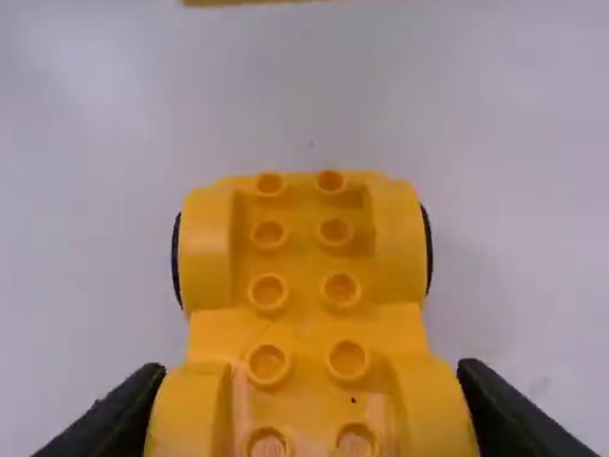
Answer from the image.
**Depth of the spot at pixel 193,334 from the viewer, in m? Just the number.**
0.099

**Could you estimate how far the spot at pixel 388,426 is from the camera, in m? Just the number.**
0.086

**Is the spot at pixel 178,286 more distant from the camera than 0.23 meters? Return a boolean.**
False

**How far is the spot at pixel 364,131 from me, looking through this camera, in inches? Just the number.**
6.7

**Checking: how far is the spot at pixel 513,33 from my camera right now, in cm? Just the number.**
21.1

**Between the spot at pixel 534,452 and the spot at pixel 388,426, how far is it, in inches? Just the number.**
1.1

